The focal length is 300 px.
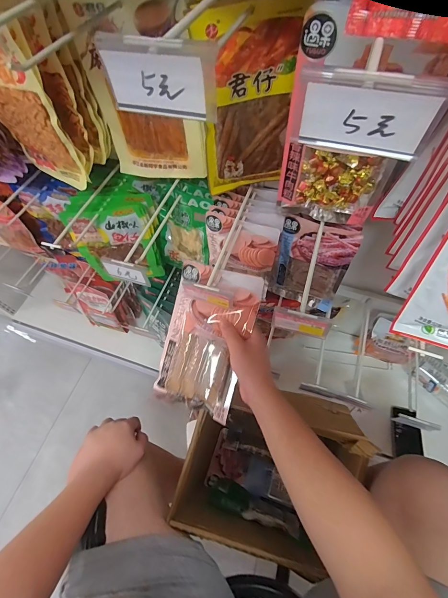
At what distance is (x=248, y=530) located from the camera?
635 millimetres

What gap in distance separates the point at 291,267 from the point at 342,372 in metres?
0.55

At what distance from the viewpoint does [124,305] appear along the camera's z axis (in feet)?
3.49

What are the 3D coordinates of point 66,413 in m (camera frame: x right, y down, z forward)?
(-0.605, 0.435, 1.164)

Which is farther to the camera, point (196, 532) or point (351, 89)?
point (196, 532)

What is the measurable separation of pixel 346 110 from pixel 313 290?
21.92 inches

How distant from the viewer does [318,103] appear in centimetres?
17.6

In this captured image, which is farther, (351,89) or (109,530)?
(109,530)

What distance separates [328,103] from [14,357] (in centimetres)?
153.6

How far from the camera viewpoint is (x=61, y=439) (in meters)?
1.12

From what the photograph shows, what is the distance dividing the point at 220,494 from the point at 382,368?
2.237ft

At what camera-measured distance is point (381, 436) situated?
961mm

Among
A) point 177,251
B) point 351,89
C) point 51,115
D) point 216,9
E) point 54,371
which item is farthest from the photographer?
point 54,371

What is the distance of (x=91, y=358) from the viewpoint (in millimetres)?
1263

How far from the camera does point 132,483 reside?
1.822 feet

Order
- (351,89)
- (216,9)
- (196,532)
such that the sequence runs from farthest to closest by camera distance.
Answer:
(196,532) → (216,9) → (351,89)

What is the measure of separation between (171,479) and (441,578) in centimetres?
45.6

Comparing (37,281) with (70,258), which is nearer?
(70,258)

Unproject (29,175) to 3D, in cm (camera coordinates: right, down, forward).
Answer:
(-41.0, -26.2, 62.0)

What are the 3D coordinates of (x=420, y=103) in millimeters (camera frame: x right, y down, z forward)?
(106, -105, 157)

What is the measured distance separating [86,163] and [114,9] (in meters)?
0.23

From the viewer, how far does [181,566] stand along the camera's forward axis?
0.48 metres

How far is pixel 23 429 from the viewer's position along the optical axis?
1.15 meters
